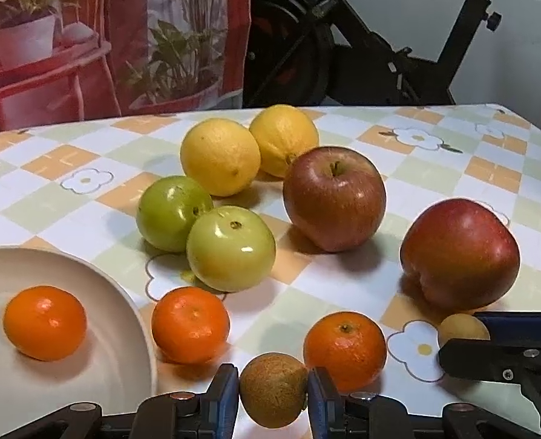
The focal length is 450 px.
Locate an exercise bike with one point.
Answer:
(370, 35)

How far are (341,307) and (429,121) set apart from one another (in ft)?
1.137

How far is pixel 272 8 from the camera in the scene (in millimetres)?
1319

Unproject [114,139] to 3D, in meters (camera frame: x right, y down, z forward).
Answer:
(-0.150, -0.080, 0.419)

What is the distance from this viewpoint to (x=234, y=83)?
4.513 ft

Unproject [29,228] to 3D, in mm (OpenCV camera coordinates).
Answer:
(-172, 3, 293)

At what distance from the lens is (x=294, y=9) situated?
128.8 cm

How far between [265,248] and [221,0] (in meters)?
1.134

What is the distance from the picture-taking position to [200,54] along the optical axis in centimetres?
119.1

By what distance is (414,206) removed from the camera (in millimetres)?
345

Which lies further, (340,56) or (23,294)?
(340,56)

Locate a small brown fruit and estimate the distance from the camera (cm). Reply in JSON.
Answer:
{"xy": [274, 389], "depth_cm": 14.2}

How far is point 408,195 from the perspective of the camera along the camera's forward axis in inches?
14.13

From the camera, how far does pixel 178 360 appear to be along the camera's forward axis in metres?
0.201

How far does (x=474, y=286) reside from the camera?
0.220 metres

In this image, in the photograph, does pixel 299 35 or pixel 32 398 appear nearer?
pixel 32 398

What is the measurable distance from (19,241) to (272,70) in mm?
1258

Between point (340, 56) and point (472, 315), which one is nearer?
point (472, 315)

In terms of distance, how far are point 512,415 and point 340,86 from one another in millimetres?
1319
